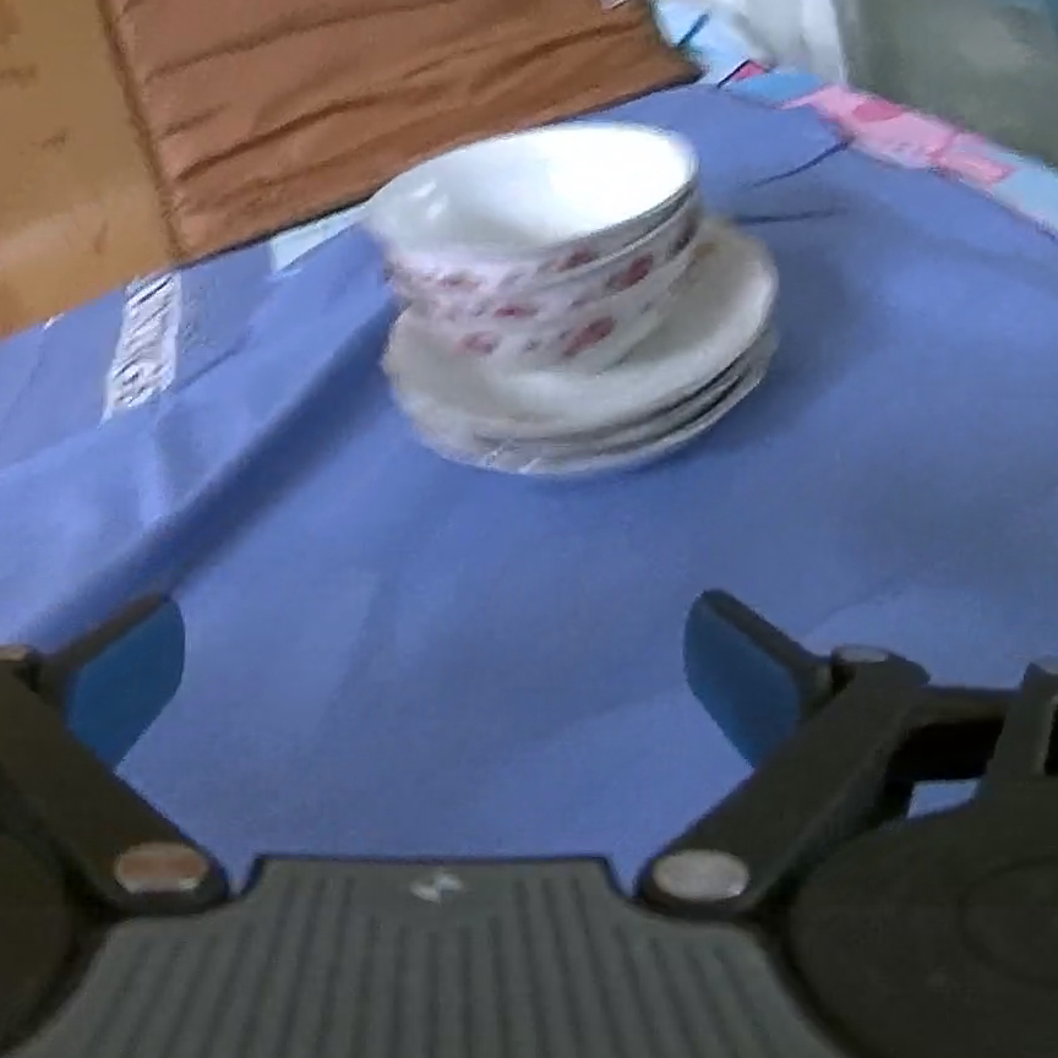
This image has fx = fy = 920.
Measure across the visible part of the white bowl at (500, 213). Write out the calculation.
Actual size ≈ 8.6 cm
Edges: (380, 245), (696, 163)
Size in the image = sqrt((696 - 380)^2 + (245 - 163)^2) = 326 px
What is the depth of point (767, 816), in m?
0.062
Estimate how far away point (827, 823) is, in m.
0.061
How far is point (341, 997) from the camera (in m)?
0.045
